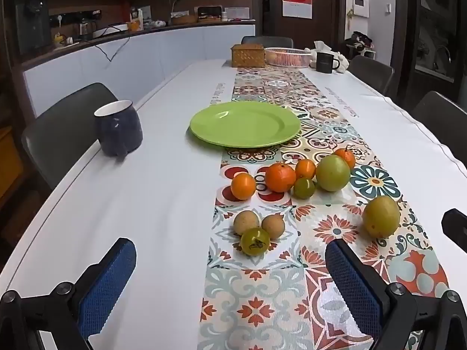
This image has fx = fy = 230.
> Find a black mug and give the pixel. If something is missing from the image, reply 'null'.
<325, 62>
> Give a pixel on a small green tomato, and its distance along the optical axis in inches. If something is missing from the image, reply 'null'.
<254, 241>, 9 inches
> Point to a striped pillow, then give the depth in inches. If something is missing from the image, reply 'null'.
null
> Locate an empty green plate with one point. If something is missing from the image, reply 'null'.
<245, 125>
